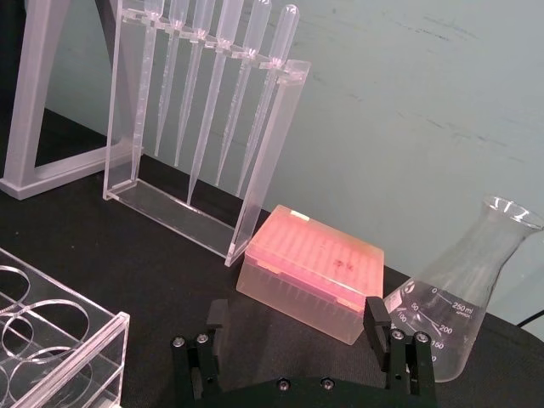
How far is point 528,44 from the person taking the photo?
1.670 ft

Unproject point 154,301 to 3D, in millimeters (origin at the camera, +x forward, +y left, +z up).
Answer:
(263, 92, -76)

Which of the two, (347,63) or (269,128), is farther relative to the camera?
(347,63)

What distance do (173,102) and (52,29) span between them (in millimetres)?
486

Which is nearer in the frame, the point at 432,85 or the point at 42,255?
the point at 42,255

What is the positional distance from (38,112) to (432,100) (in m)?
0.57

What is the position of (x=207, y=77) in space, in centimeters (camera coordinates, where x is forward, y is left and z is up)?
(69.1, 13.1, 26.3)

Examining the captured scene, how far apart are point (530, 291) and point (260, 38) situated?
0.74 meters

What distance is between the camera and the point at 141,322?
9.59 inches

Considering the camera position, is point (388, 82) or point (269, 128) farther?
point (388, 82)

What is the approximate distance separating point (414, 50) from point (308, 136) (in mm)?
239

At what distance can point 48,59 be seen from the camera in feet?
0.90

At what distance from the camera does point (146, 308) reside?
0.26 metres

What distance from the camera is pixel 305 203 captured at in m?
0.75

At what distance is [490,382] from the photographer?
299 mm

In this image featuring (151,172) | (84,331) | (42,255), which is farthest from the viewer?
(151,172)

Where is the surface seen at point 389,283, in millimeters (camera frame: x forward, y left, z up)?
(387, -137, -92)

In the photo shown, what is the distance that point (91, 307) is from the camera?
158 millimetres

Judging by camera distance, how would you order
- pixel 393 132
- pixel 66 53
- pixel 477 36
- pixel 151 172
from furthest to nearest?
pixel 66 53 → pixel 393 132 → pixel 477 36 → pixel 151 172

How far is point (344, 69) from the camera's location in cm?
60.5

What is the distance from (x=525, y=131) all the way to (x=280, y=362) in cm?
57.4

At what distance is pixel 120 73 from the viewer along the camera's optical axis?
0.940 feet

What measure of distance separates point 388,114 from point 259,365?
51.8 cm
